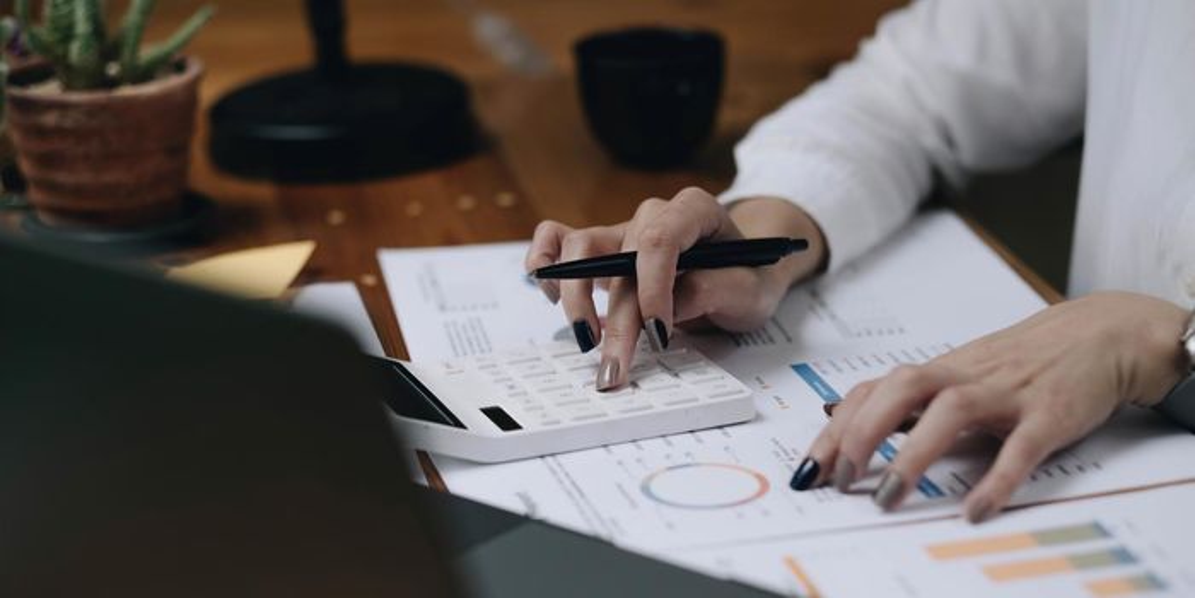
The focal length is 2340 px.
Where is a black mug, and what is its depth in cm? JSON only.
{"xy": [651, 91], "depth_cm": 142.5}
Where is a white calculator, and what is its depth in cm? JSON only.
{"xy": [555, 400], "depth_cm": 107.0}
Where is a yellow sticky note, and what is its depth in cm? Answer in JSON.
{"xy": [248, 270], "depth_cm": 125.0}
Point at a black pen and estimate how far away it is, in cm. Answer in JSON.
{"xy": [682, 262], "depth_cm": 113.9}
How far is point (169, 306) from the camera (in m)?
0.743
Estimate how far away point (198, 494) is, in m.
0.772
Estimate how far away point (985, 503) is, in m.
0.980
